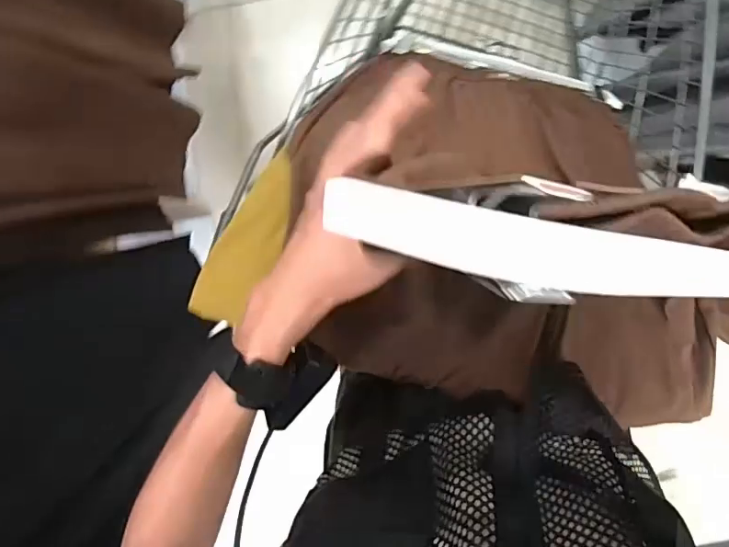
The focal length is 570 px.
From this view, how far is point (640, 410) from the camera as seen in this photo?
1.619 ft

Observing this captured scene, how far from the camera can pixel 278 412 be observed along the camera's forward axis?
39.8 centimetres

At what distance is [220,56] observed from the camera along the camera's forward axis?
1.35 metres

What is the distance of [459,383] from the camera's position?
1.559 ft

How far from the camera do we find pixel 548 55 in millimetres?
874

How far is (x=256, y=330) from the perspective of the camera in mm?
352

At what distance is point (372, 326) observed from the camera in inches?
18.53

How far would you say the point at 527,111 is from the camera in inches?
26.87

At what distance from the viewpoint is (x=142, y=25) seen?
0.82 meters
